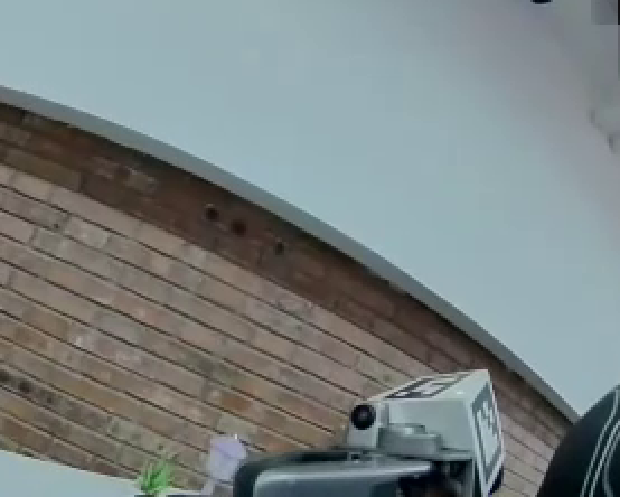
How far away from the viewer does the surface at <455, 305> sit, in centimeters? 95 centimeters
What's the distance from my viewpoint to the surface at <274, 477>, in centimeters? 12 centimeters
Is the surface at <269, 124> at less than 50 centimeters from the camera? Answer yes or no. no
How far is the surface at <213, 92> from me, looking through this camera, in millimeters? 741 millimeters
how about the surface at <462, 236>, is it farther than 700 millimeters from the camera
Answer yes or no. yes
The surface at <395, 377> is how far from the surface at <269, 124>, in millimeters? 741 millimeters
